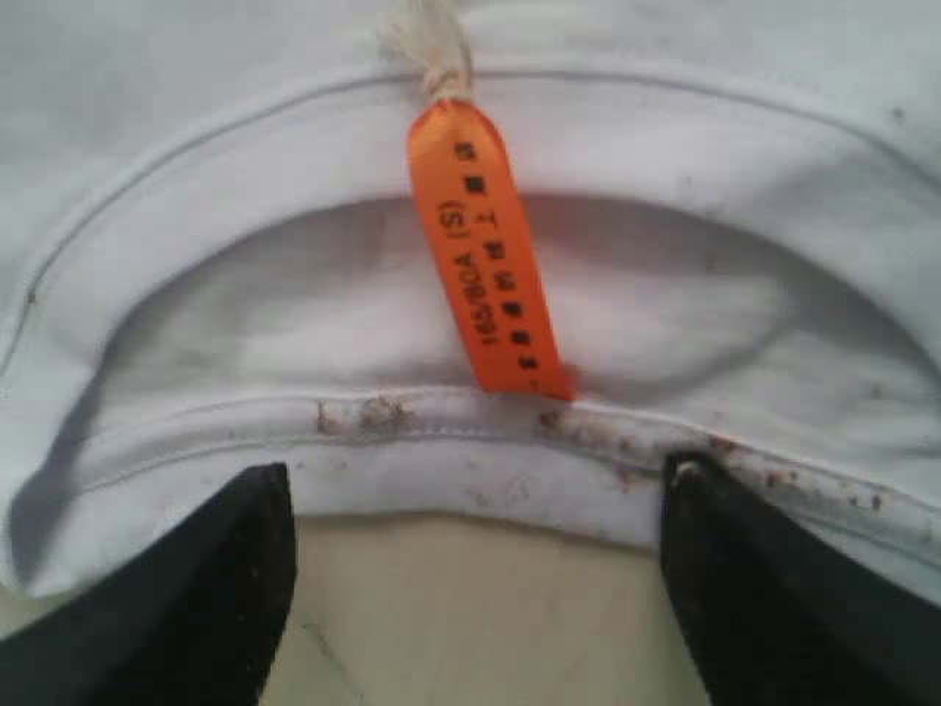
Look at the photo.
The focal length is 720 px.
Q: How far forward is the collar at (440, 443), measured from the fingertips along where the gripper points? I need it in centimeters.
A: Close to 0.9 centimeters.
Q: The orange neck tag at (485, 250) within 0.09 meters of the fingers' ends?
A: yes
